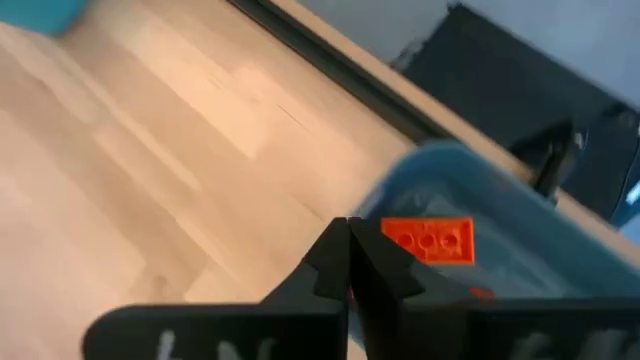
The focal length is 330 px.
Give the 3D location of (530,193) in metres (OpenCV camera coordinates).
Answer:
(0.118, 0.007, 0.178)

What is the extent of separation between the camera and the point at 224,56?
30.6cm

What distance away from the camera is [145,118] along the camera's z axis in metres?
0.321

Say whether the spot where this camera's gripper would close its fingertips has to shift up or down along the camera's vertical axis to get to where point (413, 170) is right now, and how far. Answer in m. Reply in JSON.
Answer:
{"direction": "up", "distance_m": 0.025}

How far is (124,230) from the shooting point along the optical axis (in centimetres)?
31.9

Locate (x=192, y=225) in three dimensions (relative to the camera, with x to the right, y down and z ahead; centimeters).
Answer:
(-11.7, 4.2, 30.4)

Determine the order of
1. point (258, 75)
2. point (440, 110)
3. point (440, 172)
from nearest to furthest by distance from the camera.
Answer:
point (440, 172) → point (440, 110) → point (258, 75)

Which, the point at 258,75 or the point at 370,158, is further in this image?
the point at 258,75

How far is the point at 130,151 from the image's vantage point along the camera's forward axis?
323 mm

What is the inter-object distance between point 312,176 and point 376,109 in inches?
3.06

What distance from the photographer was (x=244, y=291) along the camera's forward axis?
29.0 centimetres

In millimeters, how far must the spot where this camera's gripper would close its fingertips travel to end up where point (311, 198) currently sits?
173

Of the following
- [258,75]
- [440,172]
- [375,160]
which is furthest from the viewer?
[258,75]

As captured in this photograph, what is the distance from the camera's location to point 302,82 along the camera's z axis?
11.35 inches

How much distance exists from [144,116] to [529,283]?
0.367m

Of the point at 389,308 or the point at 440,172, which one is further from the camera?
the point at 440,172

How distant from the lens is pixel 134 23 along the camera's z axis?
330 millimetres

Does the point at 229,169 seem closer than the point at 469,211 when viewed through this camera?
No

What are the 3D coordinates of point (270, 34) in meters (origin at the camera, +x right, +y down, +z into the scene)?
(-0.042, -0.134, 0.298)

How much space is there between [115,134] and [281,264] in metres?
0.215

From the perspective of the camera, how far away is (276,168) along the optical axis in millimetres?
290

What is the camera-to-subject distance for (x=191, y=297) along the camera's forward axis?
0.986 feet

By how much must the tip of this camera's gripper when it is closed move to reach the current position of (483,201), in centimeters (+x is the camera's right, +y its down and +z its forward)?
(10.9, -0.4, 12.2)

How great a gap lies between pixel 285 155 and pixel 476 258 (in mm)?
175

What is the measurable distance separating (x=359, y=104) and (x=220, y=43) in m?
0.147

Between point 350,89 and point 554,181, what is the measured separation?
16.0cm

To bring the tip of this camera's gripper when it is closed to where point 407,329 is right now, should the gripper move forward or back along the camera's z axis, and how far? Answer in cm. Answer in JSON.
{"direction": "back", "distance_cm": 5.0}
